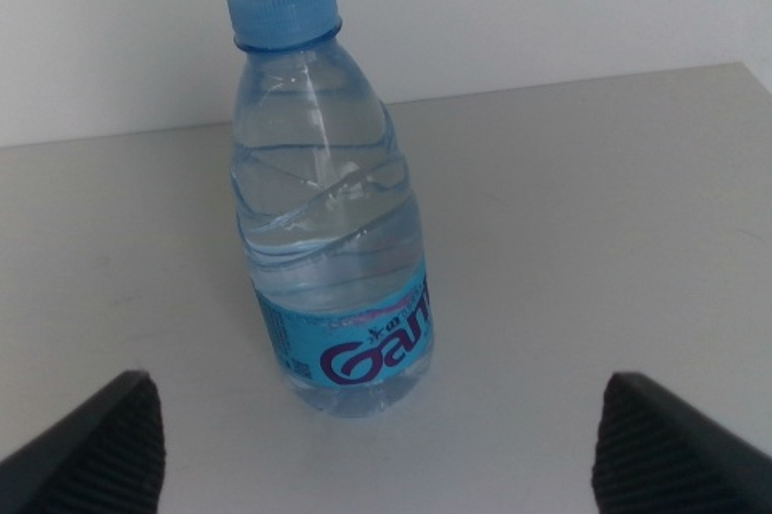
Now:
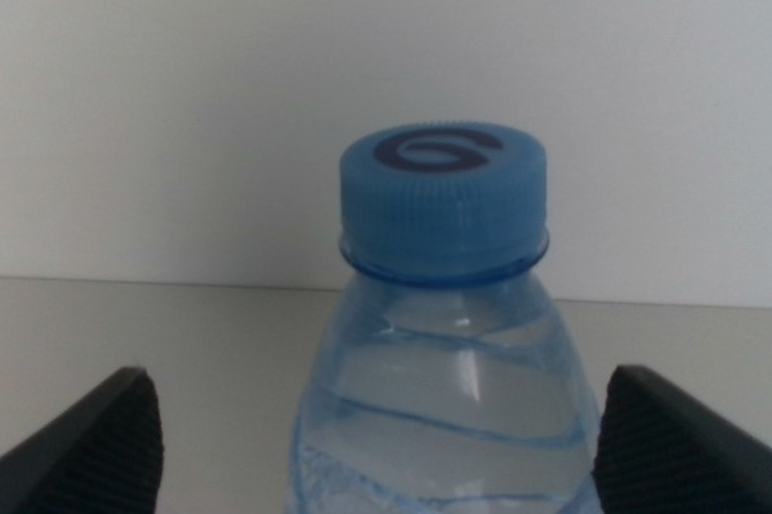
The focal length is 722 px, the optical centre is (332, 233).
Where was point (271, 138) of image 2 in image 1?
[169, 8]
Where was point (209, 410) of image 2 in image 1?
[160, 207]
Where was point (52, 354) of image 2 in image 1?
[36, 193]
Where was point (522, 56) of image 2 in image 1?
out of view
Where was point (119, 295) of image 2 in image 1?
[75, 148]
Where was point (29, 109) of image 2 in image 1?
out of view
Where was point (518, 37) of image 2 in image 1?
out of view
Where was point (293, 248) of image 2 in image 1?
[202, 92]
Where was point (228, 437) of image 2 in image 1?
[177, 220]
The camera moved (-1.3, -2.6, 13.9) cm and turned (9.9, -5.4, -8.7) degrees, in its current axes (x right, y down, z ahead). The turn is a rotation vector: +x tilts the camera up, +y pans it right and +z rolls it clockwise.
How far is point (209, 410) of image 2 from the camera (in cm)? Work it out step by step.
Match in image 1: (160, 207)
Lens distortion: small
With the camera's turn undone = (160, 207) rotated by (-9.9, 5.4, 8.7) degrees = (226, 311)
Shift in y = 311 - 410 = -99 px
Pixels from centre = 311 - 233 = 78 px
Depth = (focal length * move down - pixels from centre * move ahead) / shift = (722 * (-2.6) - 78 * 13.9) / (-99) = (-1877.2 - 1084.2) / (-99) = -2961.4 / (-99) = 29.9 cm
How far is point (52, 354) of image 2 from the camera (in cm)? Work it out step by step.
Match in image 1: (36, 193)
Lens distortion: small
With the camera's turn undone = (36, 193) rotated by (-9.9, 5.4, 8.7) degrees = (112, 279)
Shift in y = 279 - 354 = -75 px
Pixels from centre = 279 - 233 = 46 px
Depth = (focal length * move down - pixels from centre * move ahead) / shift = (722 * (-2.6) - 46 * 13.9) / (-75) = (-1877.2 - 639.4) / (-75) = -2516.6 / (-75) = 33.6 cm
